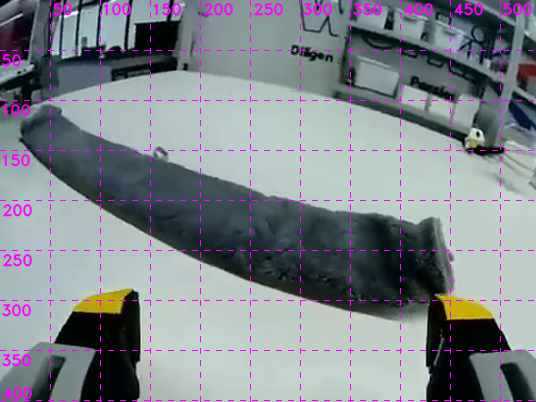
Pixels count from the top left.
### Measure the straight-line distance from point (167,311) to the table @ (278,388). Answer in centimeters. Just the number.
9.3

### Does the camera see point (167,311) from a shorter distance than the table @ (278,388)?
no

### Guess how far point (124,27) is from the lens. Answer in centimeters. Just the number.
326.7

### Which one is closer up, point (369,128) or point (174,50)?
point (369,128)

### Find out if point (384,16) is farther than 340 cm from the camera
no

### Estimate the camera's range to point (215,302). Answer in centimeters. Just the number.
18.2

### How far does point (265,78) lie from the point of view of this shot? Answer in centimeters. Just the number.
258.6

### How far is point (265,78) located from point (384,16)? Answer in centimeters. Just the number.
143.2

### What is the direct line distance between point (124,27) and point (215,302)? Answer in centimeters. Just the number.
505.6

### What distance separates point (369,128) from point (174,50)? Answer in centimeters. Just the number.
253.8

